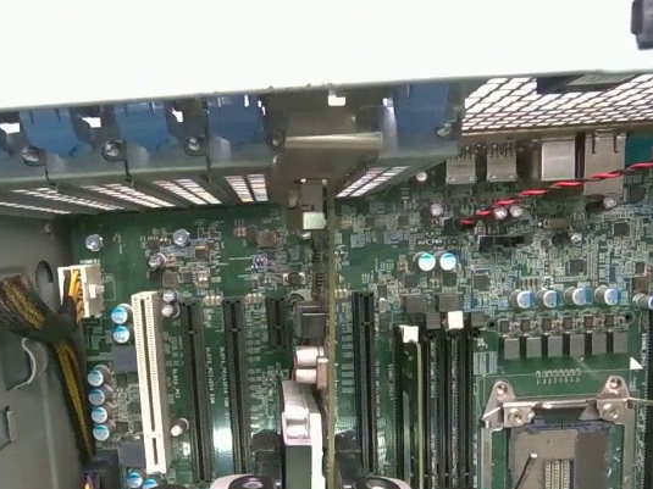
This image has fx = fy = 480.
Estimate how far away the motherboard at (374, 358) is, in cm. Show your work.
Actual size ≈ 27.3 cm
Endpoints: (87, 353), (647, 363)
Apparent size = √((647 − 87)² + (363 − 353)²) = 560 px
Depth = focal length × actual size ÷ apparent size = 480 × 27.3 ÷ 560 = 23.4 cm
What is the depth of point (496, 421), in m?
0.234
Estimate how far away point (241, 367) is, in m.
0.229
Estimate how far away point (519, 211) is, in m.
0.213
